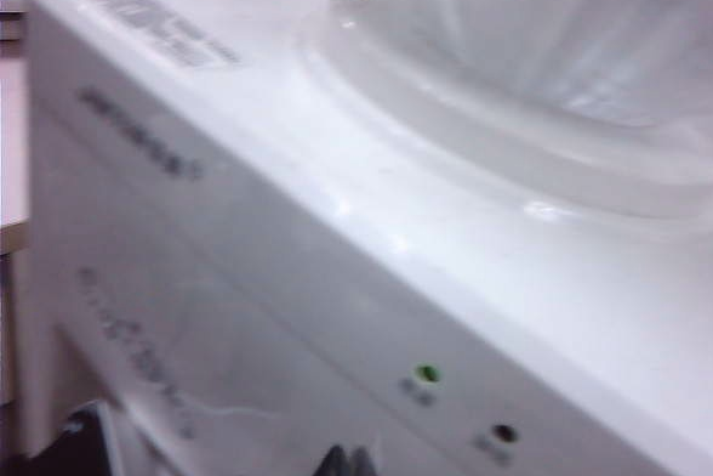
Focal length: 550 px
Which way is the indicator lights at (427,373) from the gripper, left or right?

Right, no doubt.

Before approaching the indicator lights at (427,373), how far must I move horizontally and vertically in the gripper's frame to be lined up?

The gripper should go 1.6 centimetres right and 2.5 centimetres down.

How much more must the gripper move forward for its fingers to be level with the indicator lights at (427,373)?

Something like 4.2 centimetres.

